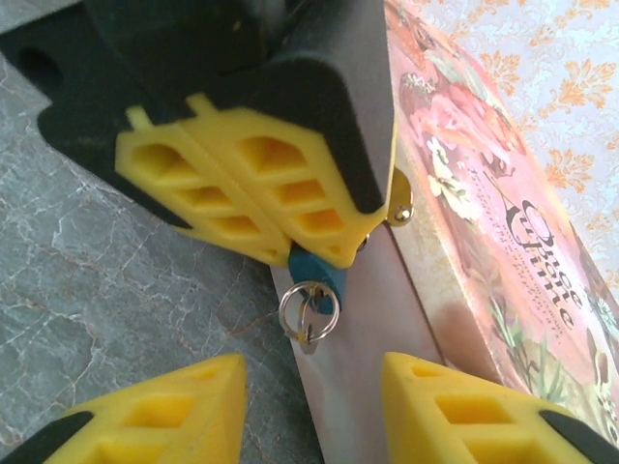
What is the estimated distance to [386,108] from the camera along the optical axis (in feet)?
0.213

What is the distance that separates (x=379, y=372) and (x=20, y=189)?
158mm

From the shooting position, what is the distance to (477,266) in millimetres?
122

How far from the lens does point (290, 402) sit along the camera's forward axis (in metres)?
0.176

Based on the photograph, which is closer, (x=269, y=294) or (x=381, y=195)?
(x=381, y=195)

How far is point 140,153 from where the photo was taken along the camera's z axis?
0.203 ft

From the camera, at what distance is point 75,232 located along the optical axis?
6.17 inches

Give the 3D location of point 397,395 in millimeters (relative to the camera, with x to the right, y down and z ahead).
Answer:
(18, 35, 78)

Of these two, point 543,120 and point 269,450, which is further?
point 543,120

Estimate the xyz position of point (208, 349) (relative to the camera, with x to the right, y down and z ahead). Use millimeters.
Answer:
(-46, 53, 166)

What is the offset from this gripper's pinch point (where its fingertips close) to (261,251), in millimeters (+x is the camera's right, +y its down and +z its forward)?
(-13, -29, 1)

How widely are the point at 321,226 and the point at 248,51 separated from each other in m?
0.044

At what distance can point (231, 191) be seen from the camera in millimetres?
69

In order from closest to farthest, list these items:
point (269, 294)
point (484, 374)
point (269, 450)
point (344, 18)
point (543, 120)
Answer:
point (344, 18) < point (484, 374) < point (269, 450) < point (269, 294) < point (543, 120)

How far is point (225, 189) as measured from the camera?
0.068 metres

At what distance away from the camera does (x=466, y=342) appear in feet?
0.357

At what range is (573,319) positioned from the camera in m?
0.160

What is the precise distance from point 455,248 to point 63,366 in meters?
0.142

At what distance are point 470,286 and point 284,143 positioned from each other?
0.079 m

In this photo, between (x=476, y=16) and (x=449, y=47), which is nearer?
(x=449, y=47)

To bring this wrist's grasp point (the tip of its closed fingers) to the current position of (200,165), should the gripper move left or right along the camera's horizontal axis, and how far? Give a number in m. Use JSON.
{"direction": "left", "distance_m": 0.019}

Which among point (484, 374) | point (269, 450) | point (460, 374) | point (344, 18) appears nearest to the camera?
point (344, 18)

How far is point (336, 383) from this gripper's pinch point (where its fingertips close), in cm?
6.0

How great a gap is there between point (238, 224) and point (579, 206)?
1.617 ft

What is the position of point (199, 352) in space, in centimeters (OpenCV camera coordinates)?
(-4.9, 5.4, 16.3)

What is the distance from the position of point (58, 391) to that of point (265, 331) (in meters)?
0.085

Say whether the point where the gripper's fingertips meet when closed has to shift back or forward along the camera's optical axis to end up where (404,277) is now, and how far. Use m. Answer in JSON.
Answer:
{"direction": "forward", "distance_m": 0.029}
